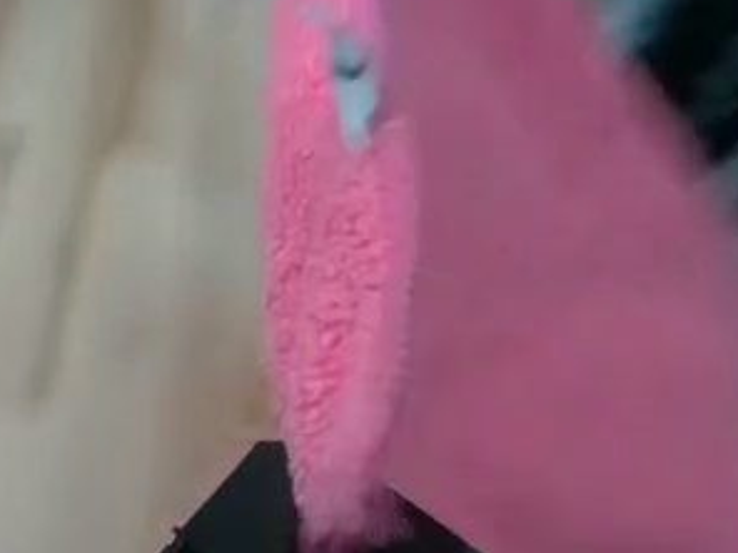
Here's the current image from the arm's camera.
**Of the surface at (x=340, y=434) and the surface at (x=21, y=128), which has the smaller depth?**
the surface at (x=340, y=434)

**How do the surface at (x=215, y=195) and the surface at (x=100, y=387) compare, which is closer to the camera?**
the surface at (x=100, y=387)

**please estimate depth for the surface at (x=6, y=66)**
432 millimetres

**The surface at (x=123, y=100) — depth?**
445 millimetres

**depth of the surface at (x=208, y=143)**
446 millimetres

